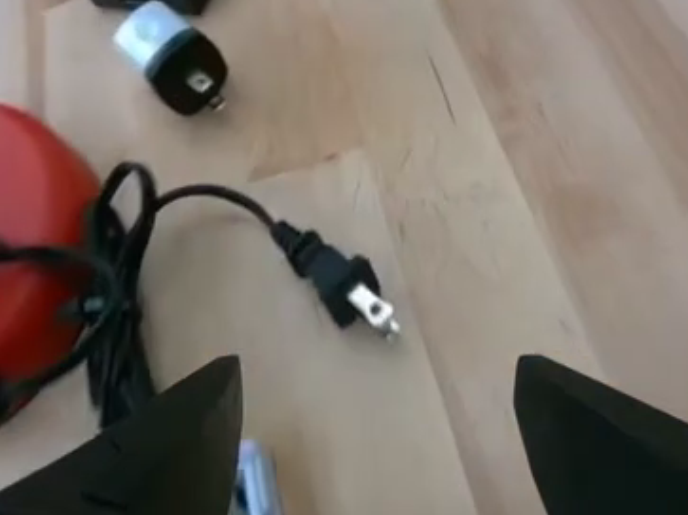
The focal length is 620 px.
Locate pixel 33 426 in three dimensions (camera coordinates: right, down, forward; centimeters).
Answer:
(-10.6, 5.8, 20.5)

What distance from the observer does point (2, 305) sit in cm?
19.8

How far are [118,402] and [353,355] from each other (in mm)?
72

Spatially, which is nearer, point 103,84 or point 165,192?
point 165,192

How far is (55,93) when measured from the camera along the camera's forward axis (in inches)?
10.82

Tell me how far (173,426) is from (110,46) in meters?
0.252

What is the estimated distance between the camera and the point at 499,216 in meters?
0.204

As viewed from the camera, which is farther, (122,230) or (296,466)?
(122,230)

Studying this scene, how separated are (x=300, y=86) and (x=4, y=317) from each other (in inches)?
5.42

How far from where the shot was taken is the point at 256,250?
21.7 centimetres

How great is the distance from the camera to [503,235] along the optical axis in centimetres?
20.1

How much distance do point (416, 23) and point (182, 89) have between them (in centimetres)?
9.6

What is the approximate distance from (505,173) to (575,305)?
52mm

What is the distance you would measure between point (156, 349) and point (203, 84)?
0.332ft

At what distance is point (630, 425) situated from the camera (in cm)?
7.7

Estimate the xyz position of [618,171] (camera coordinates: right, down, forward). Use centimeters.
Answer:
(8.9, -2.8, 20.2)

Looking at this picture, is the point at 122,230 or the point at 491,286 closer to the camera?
the point at 491,286

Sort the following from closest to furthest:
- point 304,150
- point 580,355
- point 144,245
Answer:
point 580,355, point 144,245, point 304,150

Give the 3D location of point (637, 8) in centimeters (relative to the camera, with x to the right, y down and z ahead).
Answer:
(10.8, -9.2, 22.9)

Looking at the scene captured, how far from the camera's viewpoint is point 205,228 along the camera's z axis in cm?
22.6

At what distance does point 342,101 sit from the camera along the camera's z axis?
0.782 feet

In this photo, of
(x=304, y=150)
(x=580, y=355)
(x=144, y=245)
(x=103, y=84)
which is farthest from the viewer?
(x=103, y=84)

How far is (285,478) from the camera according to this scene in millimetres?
181
